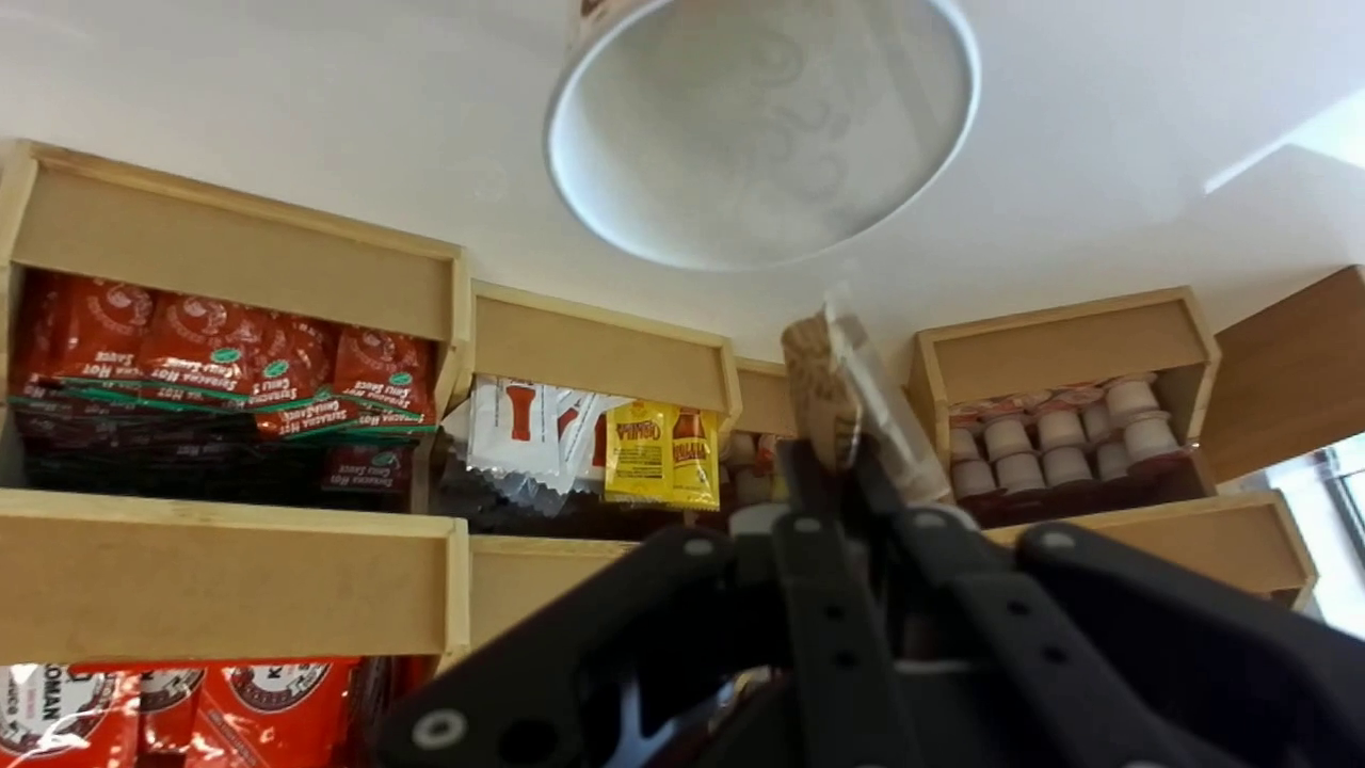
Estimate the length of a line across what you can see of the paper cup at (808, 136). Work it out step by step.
Real size ~ 8.9 cm
Opposite edges: (544, 136), (966, 136)
Size in the image = 966 - 544 = 422 px
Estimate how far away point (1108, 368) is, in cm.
46.3
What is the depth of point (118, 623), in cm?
24.7
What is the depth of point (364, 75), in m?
0.28
